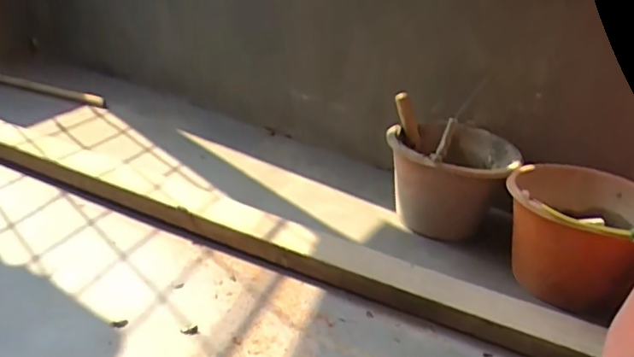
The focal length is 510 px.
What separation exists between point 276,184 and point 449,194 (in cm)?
42.5

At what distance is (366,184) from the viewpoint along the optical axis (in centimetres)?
139.4

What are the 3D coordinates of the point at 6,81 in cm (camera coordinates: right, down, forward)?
(-95.7, -29.9, 156.6)

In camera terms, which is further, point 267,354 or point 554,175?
point 554,175

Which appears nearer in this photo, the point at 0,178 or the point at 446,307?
the point at 446,307

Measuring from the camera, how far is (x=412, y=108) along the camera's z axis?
3.610 ft

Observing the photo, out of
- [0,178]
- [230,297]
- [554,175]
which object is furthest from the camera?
[0,178]

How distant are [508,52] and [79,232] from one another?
0.929 m

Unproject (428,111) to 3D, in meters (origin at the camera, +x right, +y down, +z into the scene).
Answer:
(0.245, -0.147, 1.116)

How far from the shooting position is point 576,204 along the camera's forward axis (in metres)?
1.034

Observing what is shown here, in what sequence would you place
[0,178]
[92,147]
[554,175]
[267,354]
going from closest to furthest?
[267,354], [554,175], [0,178], [92,147]

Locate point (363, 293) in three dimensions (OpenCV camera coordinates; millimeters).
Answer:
(81, 200, 885)

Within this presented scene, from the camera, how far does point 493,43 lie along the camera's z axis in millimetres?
1025

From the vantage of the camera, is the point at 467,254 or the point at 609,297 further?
the point at 467,254

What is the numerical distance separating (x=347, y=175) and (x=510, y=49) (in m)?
0.531

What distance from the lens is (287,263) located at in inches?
36.55

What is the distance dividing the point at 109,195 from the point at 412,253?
25.29 inches

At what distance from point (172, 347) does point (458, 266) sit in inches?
23.50

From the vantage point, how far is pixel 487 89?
42.68 inches

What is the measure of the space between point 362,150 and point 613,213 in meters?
0.576

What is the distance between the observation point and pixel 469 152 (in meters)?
1.181

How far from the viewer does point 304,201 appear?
3.947ft

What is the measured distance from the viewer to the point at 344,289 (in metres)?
0.897
